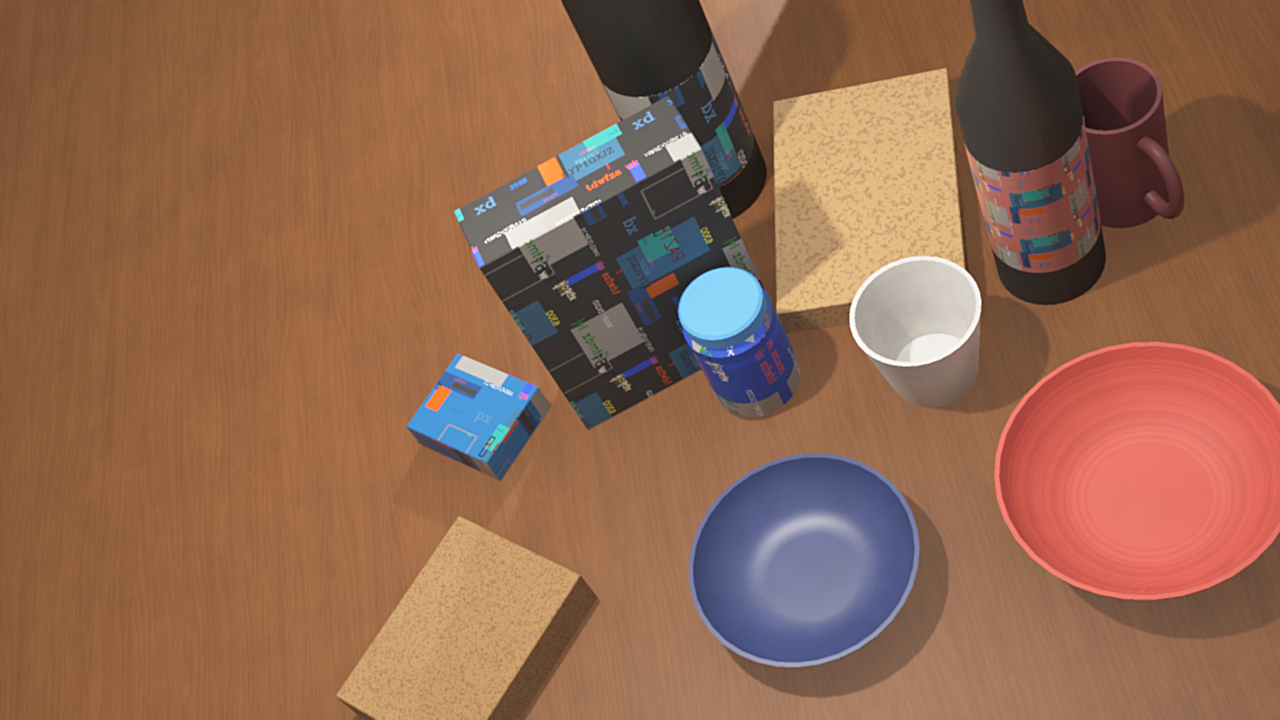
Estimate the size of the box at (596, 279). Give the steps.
Actual size ≈ 16.1 cm
Endpoints: (516, 323), (727, 209)
Size in pixels = √((727 - 516)² + (323 - 209)²) = 240 px
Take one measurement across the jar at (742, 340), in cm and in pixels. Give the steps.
Actual size ≈ 6.2 cm
Endpoints: (698, 362), (780, 322)
Size in pixels = √((780 - 698)² + (362 - 322)²) = 91 px
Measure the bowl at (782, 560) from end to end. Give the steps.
Actual size ≈ 15.1 cm
Endpoints: (689, 560), (917, 560)
Size in pixels = 917 - 689 = 228 px
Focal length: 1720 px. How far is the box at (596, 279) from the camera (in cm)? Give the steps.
Distance = focal length · actual size / size in pixels = 1720 · 16.1 / 240 = 115.4 cm
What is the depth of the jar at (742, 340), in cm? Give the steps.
Distance = focal length · actual size / size in pixels = 1720 · 6.2 / 91 = 117.2 cm
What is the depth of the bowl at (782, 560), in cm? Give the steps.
Distance = focal length · actual size / size in pixels = 1720 · 15.1 / 228 = 113.9 cm
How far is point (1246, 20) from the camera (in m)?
1.285
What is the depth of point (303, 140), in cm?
154.4
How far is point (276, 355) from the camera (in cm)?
141.2
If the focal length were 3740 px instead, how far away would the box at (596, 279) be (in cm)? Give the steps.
Distance = focal length · actual size / size in pixels = 3740 · 16.1 / 240 = 250.9 cm
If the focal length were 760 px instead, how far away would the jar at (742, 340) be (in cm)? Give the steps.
Distance = focal length · actual size / size in pixels = 760 · 6.2 / 91 = 51.8 cm
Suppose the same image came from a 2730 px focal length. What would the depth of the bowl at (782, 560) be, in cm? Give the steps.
Distance = focal length · actual size / size in pixels = 2730 · 15.1 / 228 = 180.8 cm
